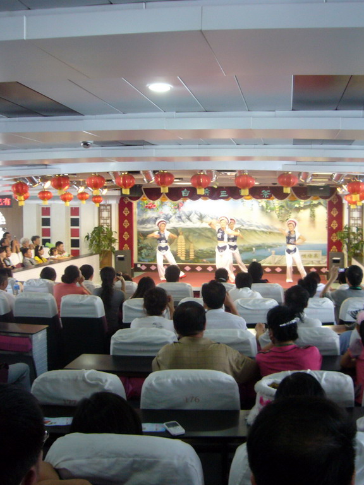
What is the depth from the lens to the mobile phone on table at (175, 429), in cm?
221.9
